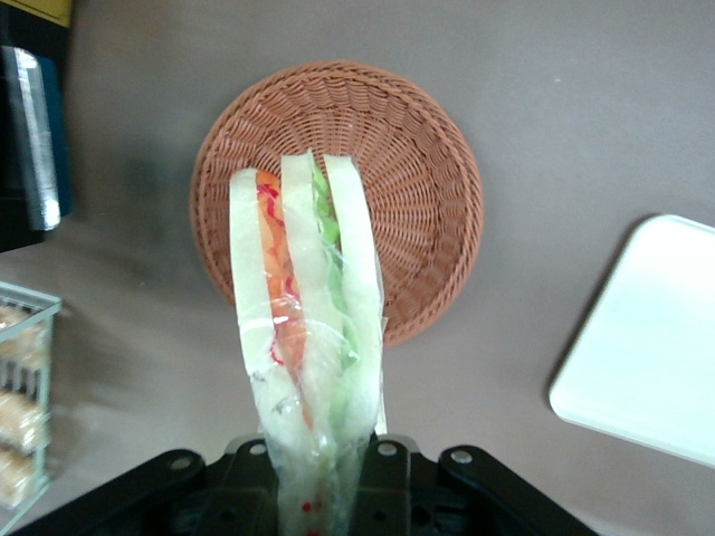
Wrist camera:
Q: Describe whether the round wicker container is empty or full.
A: The round wicker container looks empty.
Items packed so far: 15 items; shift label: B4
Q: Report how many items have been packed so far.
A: 15 items have been packed so far.
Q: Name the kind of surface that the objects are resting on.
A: A plain grey tabletop
Q: Is the spot at [651, 433] at less than 0.7m from the camera? Yes or no?
A: Yes
Q: The sandwich located at [307, 335] is how far from the camera? In metres, please.
A: About 0.119m
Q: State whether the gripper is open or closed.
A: The gripper is closed around the item it is holding.
